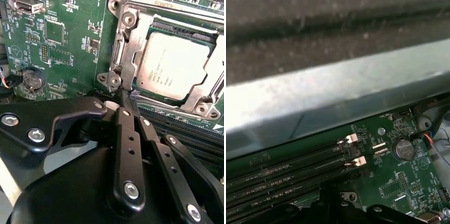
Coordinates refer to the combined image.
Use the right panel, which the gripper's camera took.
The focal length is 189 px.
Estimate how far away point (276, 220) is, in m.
0.094
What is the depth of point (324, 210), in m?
0.100
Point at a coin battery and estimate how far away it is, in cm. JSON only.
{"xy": [402, 149], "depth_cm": 18.4}
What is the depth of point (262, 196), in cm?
15.1
